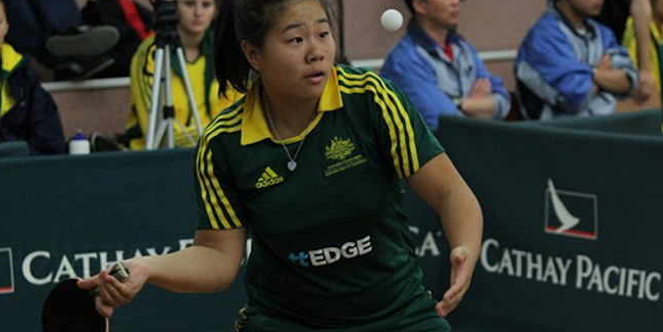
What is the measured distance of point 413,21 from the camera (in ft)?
47.4

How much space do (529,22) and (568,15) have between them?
298 centimetres

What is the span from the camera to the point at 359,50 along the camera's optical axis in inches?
683

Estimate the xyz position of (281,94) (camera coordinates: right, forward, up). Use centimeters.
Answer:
(-12, 668, 17)

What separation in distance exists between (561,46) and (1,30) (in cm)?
317

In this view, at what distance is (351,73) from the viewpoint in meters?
6.82

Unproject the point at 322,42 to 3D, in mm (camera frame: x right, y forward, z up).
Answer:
(-20, 6422, 281)

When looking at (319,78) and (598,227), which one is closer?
(319,78)

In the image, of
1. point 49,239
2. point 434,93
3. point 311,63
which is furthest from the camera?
point 434,93

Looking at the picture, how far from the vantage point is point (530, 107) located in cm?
1533

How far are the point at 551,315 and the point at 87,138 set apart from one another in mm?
3636

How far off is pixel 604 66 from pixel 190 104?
8.29 feet

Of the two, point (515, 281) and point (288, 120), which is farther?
point (515, 281)

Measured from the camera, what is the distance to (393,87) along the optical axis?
6.70 meters

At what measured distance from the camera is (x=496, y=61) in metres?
17.6

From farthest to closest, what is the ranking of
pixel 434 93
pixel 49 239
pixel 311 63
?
pixel 434 93 → pixel 49 239 → pixel 311 63

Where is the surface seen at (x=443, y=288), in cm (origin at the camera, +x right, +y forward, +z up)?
(50, 1254, -55)

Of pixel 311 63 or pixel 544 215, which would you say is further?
pixel 544 215

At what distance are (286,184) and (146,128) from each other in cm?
759

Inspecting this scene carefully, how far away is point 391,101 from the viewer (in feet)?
21.7

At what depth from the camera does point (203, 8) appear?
14.3m

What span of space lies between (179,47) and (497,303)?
2.52 m

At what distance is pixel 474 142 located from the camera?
1224 cm
